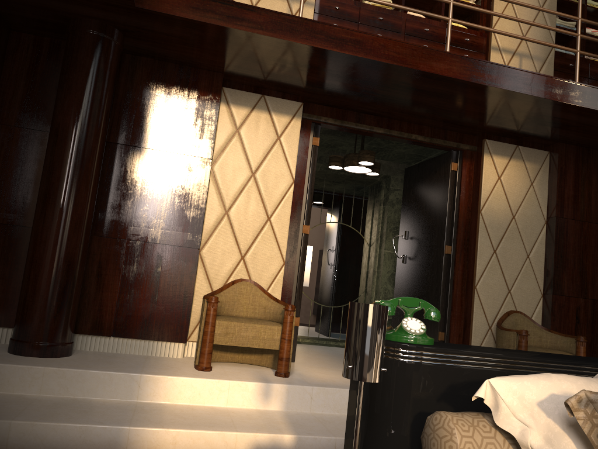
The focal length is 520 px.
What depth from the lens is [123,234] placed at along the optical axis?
3.30 m

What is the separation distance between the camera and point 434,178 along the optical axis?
4.42 m

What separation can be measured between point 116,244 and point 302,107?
161 centimetres

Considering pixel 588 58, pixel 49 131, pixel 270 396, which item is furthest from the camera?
pixel 588 58

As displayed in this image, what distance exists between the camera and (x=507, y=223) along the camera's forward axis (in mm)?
4073

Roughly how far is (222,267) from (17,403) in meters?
1.49

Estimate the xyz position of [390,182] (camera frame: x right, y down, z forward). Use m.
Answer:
(1.00, -0.45, 5.62)

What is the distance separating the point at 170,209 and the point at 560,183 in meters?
3.03

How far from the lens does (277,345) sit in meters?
3.10

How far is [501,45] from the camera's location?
4.23m

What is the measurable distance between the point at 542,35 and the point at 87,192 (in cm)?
380

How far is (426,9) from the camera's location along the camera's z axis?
4510 millimetres

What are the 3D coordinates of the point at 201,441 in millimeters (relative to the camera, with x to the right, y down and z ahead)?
(-418, 932, 2226)

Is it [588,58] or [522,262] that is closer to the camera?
[522,262]

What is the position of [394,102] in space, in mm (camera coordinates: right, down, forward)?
(689, -879, 3737)

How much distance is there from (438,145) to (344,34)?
4.75ft

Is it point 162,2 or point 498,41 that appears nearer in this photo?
point 162,2

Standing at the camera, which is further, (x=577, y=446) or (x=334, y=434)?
(x=334, y=434)

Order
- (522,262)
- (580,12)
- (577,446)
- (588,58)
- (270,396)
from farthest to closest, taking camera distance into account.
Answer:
(588,58), (522,262), (580,12), (270,396), (577,446)

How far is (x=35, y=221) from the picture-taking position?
2891mm

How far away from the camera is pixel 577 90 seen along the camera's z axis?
3455 millimetres

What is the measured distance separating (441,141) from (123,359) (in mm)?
2830

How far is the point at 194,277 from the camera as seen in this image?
337 cm
